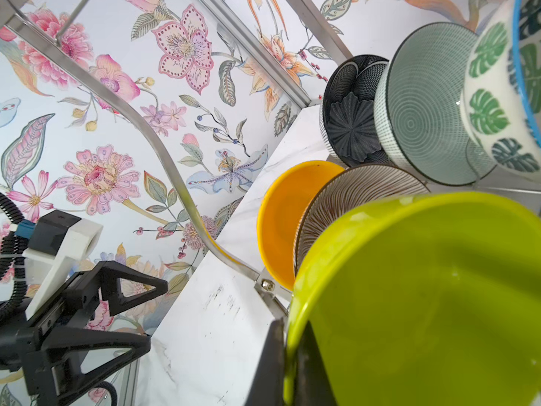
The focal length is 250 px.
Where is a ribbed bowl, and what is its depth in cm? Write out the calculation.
Location: (349, 196)
Edge pixels: (295, 237), (404, 170)
Apparent span = √((404 - 295)² + (237 - 170)²) = 128 px
Physical span ≈ 8.5 cm
Distance = focal length × physical span / apparent span = 250 × 8.5 / 128 = 16.6 cm
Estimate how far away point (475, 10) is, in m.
0.303
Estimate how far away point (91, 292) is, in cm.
29.5
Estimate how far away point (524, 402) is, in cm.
9.9
